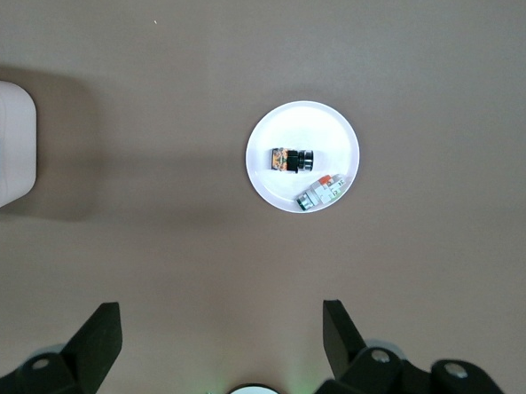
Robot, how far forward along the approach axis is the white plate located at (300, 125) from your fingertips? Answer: 41.2 cm.
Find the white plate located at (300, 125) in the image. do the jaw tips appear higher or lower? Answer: Lower.
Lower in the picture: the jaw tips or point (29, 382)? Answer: Point (29, 382).
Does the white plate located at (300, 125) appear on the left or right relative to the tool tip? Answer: Right.
